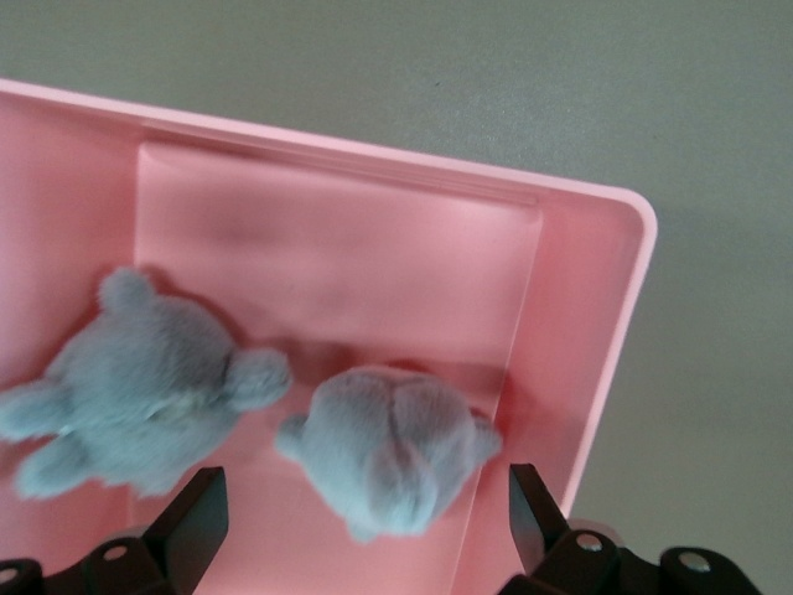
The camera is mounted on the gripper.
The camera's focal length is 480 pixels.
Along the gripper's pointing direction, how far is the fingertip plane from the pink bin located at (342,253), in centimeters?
10.7 centimeters

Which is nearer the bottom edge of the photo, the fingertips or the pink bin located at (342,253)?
the fingertips

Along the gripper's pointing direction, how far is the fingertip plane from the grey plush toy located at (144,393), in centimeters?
4.8 centimeters

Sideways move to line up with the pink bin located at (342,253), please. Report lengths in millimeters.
19 millimeters to the left

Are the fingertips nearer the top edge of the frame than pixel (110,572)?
yes

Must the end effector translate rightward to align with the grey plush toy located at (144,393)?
no

